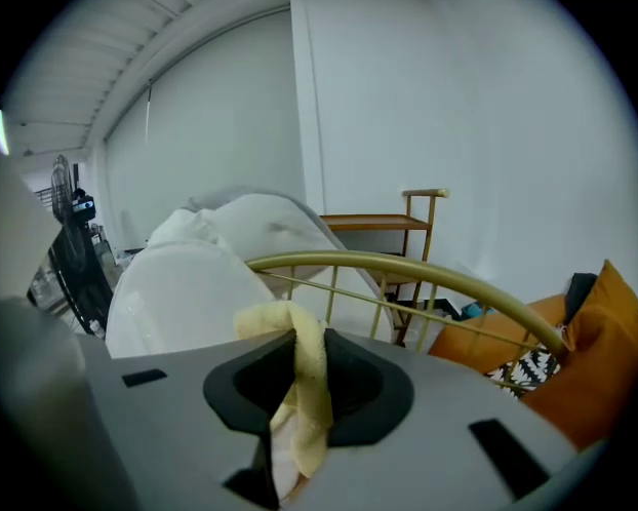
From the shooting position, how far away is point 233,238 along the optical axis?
10.76 inches

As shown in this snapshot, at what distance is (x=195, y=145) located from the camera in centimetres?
89.7

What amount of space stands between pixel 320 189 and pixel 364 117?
1.459 ft

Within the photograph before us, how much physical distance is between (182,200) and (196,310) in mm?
1603

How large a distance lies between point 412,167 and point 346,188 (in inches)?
14.62

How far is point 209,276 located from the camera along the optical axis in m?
0.144

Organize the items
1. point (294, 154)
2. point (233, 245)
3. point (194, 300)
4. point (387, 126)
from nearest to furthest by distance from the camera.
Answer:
point (194, 300) < point (233, 245) < point (387, 126) < point (294, 154)

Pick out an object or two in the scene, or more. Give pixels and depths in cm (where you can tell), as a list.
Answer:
- white seat (182, 292): 13.6 cm
- wooden shelf (397, 226): 52.1 cm
- pale yellow cloth (305, 344)

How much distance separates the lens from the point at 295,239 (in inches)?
10.16

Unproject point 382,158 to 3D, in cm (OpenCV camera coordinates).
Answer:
(32.2, -49.2, 68.2)

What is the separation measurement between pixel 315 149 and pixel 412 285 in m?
1.020

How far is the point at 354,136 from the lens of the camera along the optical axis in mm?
661

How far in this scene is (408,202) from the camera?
700mm

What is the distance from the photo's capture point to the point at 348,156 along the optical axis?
70.6 centimetres

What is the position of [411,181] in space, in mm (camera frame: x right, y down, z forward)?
(488, -389, 699)

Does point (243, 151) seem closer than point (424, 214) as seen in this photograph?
No

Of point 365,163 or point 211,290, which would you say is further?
point 365,163

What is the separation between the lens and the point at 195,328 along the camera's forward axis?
133 mm
